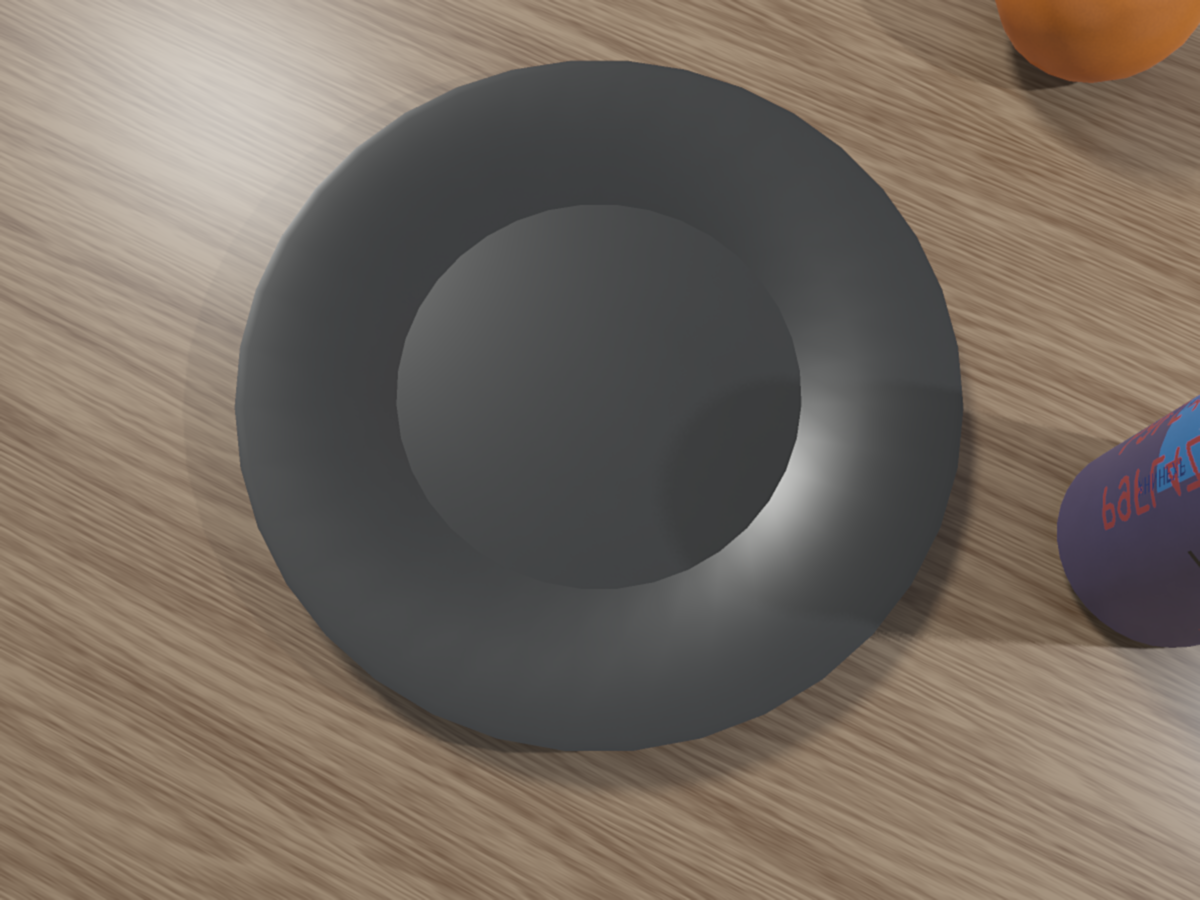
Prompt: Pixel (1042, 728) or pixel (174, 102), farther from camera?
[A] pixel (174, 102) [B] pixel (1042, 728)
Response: A

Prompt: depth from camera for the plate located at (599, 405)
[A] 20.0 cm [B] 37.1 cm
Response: B

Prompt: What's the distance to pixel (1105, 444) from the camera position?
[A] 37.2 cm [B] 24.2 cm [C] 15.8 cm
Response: A

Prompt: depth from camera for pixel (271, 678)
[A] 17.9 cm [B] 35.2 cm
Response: B

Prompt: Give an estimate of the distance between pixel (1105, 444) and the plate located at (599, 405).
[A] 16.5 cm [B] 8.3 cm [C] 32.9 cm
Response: A

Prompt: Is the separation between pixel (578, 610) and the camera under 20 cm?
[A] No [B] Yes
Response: A

